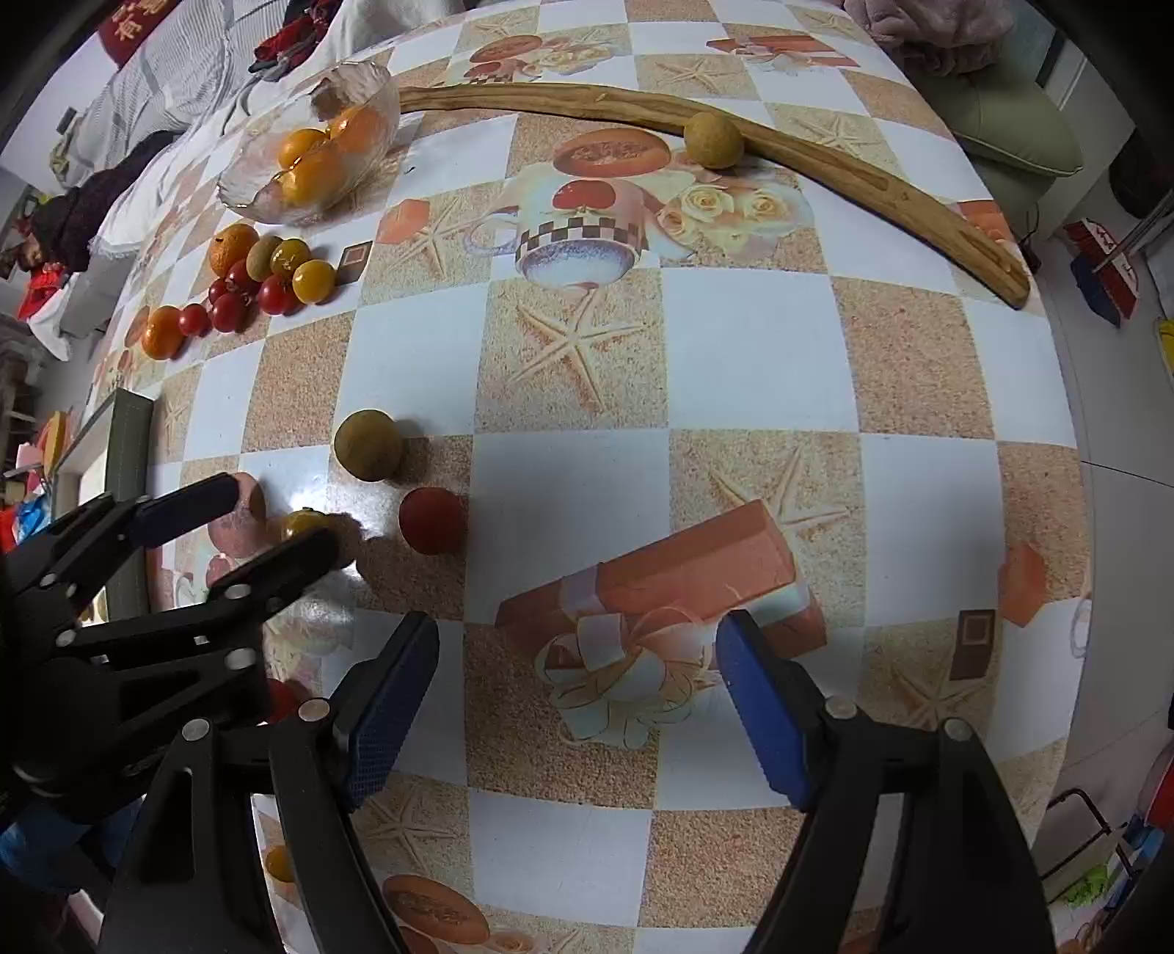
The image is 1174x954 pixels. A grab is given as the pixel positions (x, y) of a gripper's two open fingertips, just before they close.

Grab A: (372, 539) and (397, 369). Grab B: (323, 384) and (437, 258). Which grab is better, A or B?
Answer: A

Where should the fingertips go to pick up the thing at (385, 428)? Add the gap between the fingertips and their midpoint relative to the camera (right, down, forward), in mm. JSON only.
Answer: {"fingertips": [[360, 511], [406, 392]], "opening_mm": 47, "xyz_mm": [-70, -18, 152]}

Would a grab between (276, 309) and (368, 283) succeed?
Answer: No

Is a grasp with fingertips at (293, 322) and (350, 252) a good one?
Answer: Yes

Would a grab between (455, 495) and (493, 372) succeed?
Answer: No

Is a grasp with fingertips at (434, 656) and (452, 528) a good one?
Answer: No

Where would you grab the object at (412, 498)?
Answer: [[431, 588], [453, 459]]

